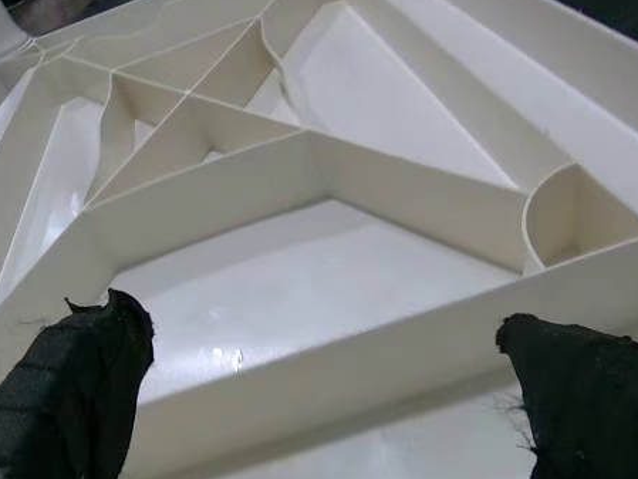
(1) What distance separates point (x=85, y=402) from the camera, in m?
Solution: Approximately 0.073 m.
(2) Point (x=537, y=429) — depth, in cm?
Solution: I'd estimate 9.1 cm.
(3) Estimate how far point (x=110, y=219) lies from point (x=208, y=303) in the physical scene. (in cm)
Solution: That's roughly 5.2 cm.
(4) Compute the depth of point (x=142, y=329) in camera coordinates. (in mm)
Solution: It's 98 mm away.
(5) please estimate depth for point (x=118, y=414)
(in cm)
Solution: Around 8.4 cm.
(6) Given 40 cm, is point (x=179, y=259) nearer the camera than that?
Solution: Yes
